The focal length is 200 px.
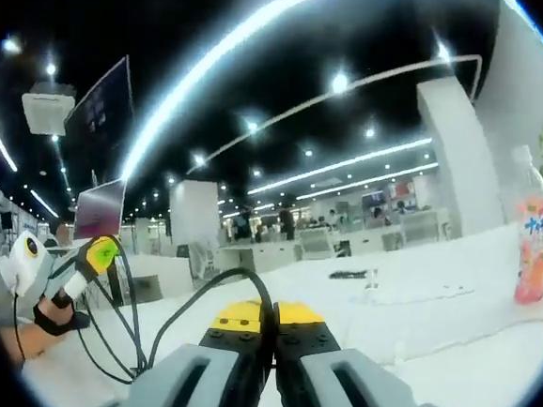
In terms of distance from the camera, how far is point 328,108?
294.6cm

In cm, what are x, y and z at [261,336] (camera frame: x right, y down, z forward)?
(-0.4, 5.3, 6.7)

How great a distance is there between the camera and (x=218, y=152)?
3.74 meters

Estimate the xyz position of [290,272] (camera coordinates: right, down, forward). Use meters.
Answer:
(0.077, 0.279, 0.768)

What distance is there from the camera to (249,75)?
7.206ft

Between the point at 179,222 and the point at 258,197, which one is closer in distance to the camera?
the point at 179,222

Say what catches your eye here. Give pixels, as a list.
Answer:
- desktop [453, 350]
- drink bottle [533, 251]
- laptop screen [99, 208]
- cable [199, 294]

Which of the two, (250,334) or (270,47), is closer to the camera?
(250,334)

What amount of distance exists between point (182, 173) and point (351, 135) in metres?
3.96

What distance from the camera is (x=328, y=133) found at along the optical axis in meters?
3.67

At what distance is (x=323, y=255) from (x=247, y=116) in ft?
7.88

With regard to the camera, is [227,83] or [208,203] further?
[208,203]

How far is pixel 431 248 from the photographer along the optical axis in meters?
0.56

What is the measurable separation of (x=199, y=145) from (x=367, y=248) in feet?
11.11

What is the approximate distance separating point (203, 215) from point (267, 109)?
282.4cm

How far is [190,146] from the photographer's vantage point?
11.734 feet

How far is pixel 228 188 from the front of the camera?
517.5 cm

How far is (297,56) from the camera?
192.2 centimetres
